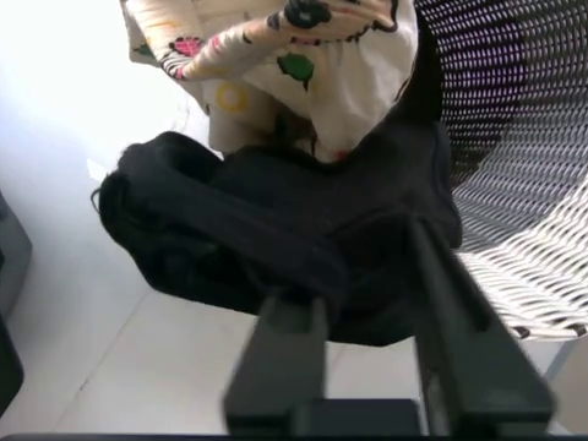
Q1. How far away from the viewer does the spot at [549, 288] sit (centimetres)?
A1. 27.1 cm.

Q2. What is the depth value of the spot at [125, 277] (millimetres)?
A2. 607 mm.

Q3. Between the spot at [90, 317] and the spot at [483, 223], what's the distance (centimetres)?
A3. 55.6 cm.

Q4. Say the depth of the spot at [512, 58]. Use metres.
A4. 0.526 m.

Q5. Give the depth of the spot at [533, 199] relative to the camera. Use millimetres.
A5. 405 mm.

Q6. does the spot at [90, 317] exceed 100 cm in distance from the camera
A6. Nope.

